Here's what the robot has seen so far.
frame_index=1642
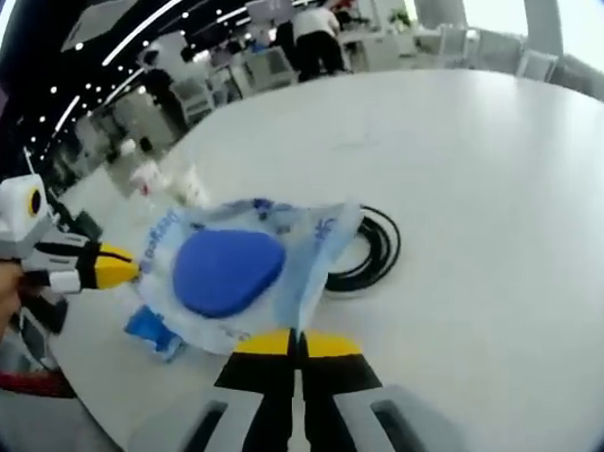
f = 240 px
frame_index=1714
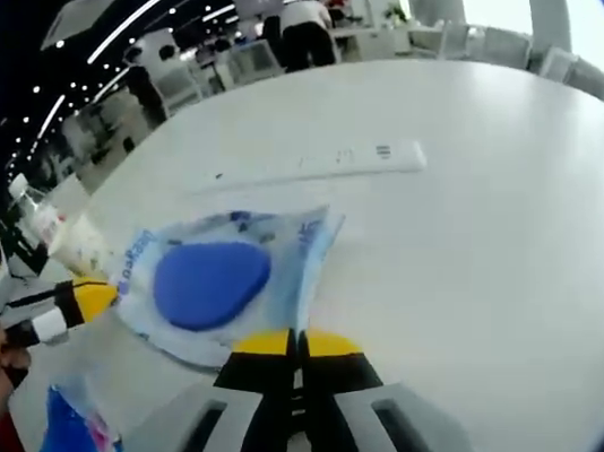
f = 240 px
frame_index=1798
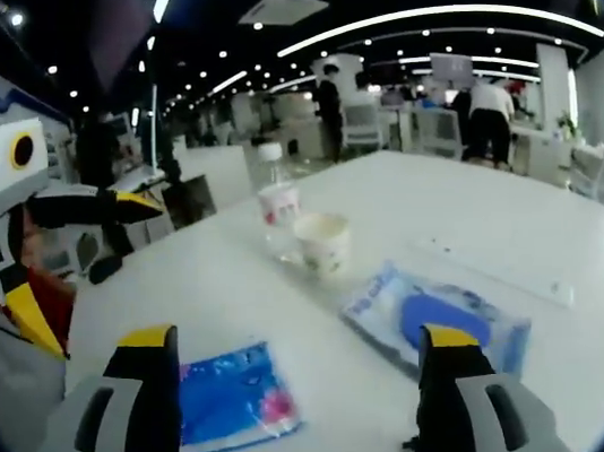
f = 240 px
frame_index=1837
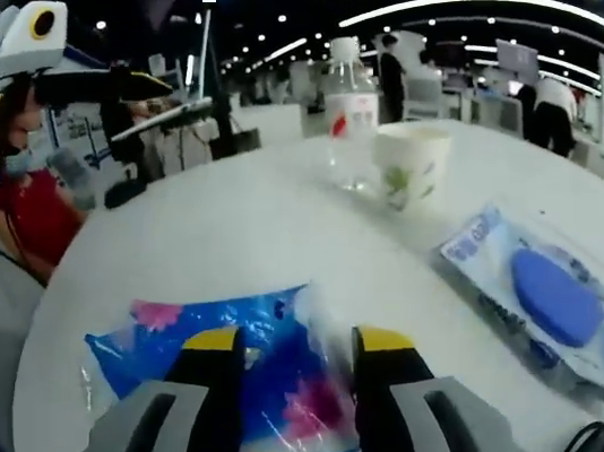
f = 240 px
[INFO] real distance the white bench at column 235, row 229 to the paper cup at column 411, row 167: 171 millimetres
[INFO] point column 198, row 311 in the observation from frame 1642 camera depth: 157 millimetres
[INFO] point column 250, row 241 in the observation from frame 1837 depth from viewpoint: 213 millimetres
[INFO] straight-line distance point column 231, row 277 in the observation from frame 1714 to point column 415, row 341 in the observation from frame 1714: 124 millimetres
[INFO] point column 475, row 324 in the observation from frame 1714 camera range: 103 millimetres
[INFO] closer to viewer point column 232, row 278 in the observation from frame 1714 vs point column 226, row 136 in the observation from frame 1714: point column 232, row 278 in the observation from frame 1714
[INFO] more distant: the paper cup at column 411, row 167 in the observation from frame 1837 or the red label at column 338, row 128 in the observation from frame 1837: the red label
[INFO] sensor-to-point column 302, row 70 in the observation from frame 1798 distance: 4645 millimetres
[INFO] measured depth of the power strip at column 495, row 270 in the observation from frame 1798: 257 millimetres
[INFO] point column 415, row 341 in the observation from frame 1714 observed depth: 110 millimetres
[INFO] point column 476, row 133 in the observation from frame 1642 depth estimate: 345 millimetres
